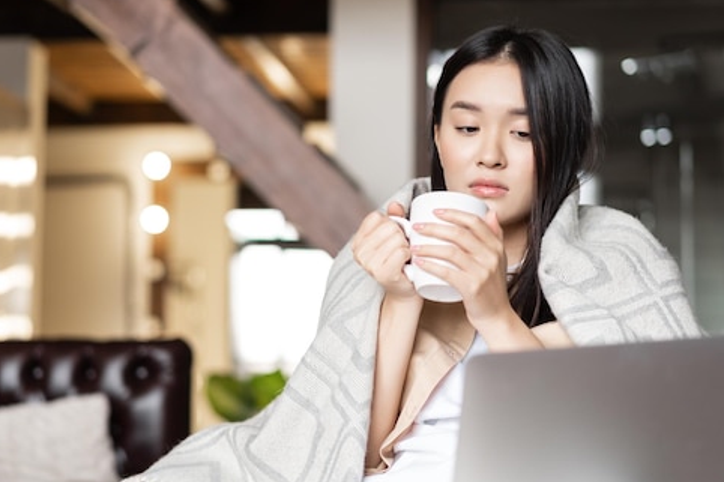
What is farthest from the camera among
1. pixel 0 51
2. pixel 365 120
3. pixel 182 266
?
pixel 182 266

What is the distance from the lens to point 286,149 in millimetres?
3397

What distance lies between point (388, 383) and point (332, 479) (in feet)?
0.44

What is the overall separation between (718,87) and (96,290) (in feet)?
18.2

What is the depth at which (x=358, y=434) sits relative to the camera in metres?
1.46

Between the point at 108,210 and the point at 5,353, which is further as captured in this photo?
the point at 108,210

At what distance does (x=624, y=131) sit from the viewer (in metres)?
4.90

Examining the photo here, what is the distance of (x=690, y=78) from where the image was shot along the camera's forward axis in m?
4.82

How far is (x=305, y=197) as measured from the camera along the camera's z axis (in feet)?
11.0

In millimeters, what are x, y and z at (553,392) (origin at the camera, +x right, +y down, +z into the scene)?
(153, 121, 1075)

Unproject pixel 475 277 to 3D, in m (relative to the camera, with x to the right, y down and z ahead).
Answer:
(0.11, 0.04, 1.31)

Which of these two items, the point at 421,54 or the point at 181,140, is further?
the point at 181,140

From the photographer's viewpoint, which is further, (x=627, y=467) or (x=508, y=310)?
(x=508, y=310)

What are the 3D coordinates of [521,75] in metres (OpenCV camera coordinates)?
(0.19, -0.19, 1.56)

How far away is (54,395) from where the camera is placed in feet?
10.00

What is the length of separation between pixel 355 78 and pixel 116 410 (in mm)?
2013

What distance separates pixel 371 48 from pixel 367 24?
0.09 meters

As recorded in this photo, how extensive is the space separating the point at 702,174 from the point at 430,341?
3453 mm

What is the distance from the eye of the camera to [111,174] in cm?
944

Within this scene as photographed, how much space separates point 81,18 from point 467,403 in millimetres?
5886

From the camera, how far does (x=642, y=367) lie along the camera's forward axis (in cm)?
109

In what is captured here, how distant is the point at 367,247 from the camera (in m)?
1.39

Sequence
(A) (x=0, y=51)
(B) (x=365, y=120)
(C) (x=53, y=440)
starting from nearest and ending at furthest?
1. (C) (x=53, y=440)
2. (B) (x=365, y=120)
3. (A) (x=0, y=51)
